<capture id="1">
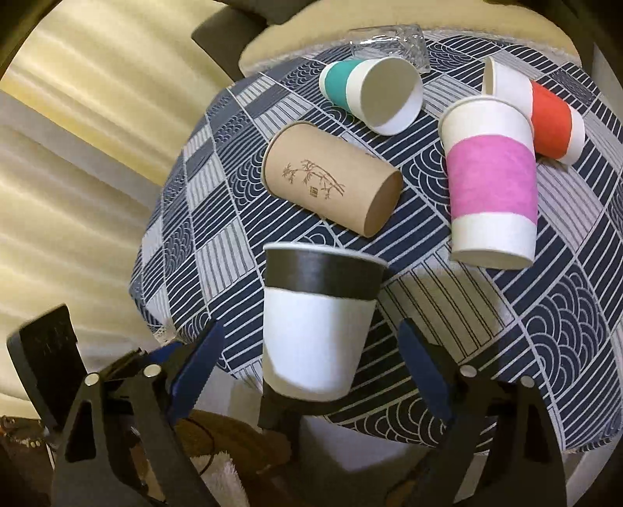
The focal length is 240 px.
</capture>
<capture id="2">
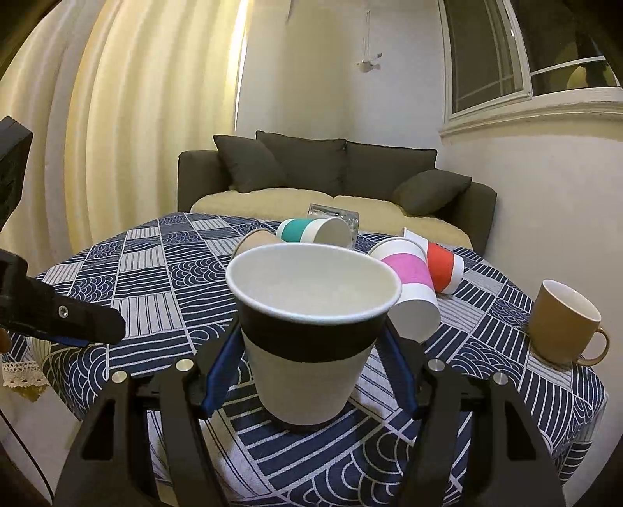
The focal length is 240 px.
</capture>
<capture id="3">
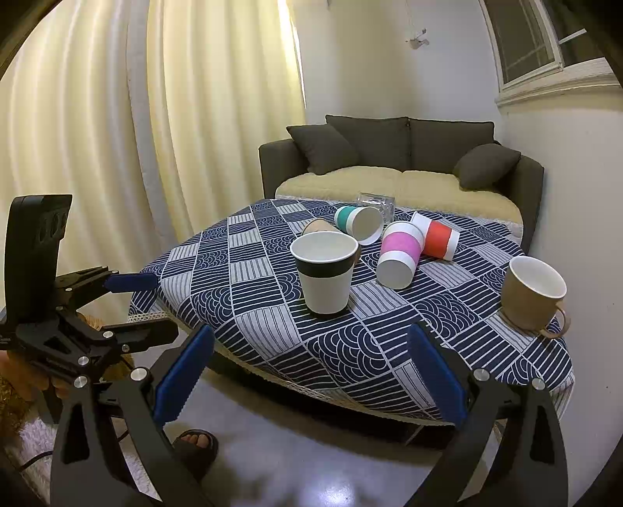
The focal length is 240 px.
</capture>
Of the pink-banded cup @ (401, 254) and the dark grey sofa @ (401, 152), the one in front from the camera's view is the pink-banded cup.
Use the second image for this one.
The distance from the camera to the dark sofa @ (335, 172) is 50 inches.
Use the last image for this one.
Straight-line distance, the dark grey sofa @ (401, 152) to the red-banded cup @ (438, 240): 44 inches.
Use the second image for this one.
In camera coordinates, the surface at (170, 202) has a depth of 42 inches.
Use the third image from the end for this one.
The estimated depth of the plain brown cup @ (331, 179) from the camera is 6 inches.
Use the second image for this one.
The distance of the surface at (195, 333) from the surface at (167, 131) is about 46 inches.
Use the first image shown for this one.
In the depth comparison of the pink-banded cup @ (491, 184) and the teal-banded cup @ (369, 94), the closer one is the pink-banded cup.
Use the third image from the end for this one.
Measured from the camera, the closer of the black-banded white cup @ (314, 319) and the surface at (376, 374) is the black-banded white cup @ (314, 319).
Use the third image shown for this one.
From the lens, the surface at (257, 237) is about 21 inches away.
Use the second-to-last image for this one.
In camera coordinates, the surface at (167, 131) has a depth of 36 inches.
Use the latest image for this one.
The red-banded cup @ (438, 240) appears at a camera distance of 14 inches.
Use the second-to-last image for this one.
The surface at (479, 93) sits 29 inches from the camera.
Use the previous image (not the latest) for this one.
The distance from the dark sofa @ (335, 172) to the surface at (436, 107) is 33 inches.
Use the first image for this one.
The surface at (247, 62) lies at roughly 24 inches from the camera.
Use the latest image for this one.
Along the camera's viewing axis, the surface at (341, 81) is 52 inches out.
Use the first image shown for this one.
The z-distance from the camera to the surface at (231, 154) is 12 inches.
